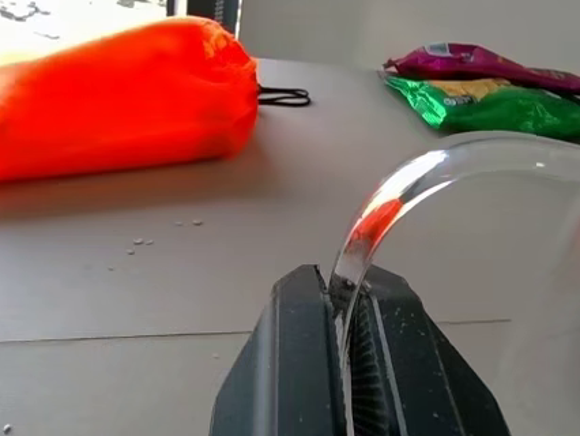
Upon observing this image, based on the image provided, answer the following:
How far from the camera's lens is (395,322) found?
0.242 ft

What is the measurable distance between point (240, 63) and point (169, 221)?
105 millimetres

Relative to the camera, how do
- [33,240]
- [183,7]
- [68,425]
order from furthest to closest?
[183,7], [33,240], [68,425]

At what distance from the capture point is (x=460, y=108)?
39.3cm

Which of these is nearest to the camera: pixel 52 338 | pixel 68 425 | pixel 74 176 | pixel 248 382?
pixel 248 382

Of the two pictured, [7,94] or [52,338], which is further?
[7,94]

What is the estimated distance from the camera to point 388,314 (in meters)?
0.075

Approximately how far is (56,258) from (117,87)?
8.6cm

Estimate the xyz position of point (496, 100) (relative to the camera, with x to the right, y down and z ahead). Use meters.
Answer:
(0.151, -0.086, 0.403)

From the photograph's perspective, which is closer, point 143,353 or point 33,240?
point 143,353

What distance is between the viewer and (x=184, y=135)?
9.86 inches

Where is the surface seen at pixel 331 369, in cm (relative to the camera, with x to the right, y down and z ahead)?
(0.5, 1.8, 6.5)

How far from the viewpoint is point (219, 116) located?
261 mm

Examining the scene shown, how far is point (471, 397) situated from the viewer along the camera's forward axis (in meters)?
0.065

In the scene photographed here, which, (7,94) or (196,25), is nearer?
(7,94)

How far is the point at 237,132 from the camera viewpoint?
0.269m

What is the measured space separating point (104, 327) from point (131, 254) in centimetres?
4.4

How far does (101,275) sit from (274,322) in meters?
0.136

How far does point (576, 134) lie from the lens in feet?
1.425

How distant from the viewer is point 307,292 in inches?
3.06

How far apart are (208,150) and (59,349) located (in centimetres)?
13.0

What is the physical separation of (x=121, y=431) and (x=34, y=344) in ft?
0.145

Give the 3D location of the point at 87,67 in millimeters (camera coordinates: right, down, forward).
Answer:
(-90, -67, 241)
